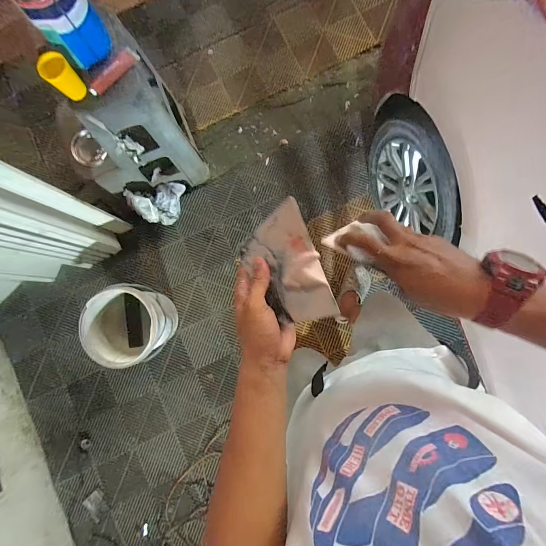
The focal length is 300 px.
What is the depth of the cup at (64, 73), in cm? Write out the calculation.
Edges: (40, 55), (84, 99)
Physical size ~ 17.9 cm
Size in the image = sqrt((84 - 40)**2 + (99 - 55)**2) = 62 px
Distance from the camera = focal length * physical size / size in the image = 300 * 17.9 / 62 = 86.6 cm
